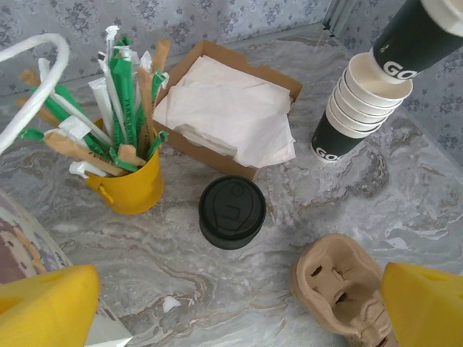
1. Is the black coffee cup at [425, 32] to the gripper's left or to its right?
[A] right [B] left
A
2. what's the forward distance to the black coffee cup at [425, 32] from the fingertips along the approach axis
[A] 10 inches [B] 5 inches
A
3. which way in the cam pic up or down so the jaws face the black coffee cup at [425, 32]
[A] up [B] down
A
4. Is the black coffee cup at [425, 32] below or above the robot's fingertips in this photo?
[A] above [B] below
A
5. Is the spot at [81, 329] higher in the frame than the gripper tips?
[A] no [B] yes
A
